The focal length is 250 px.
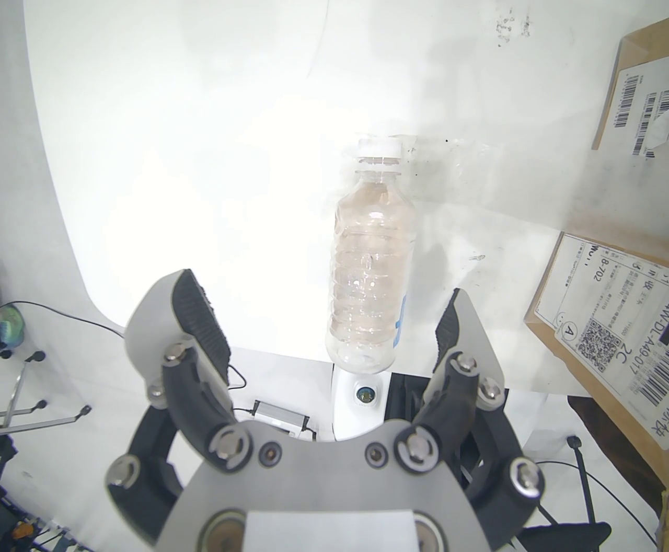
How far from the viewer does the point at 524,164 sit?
184mm

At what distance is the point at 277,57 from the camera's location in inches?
6.88

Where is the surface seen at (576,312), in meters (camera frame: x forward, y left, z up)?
(0.177, -0.191, -0.025)

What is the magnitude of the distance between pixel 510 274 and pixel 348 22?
0.787 ft

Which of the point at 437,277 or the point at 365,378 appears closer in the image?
the point at 437,277

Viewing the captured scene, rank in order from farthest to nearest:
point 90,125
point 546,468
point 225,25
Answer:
point 546,468 > point 90,125 > point 225,25

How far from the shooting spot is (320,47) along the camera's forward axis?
0.169 meters

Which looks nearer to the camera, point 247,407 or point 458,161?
point 458,161

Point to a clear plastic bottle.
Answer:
(370,271)

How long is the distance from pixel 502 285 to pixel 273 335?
24.2 centimetres

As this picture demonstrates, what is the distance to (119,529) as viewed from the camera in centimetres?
187.6

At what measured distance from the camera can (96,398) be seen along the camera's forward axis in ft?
4.801

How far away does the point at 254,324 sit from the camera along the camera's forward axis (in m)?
0.288

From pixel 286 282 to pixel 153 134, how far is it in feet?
0.582

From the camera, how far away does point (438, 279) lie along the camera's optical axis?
234 millimetres

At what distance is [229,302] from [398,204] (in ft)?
0.670

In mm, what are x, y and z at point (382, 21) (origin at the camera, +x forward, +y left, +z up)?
(158, -39, 176)

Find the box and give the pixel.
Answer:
(600,324)

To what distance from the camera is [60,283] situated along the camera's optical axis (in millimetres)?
1184
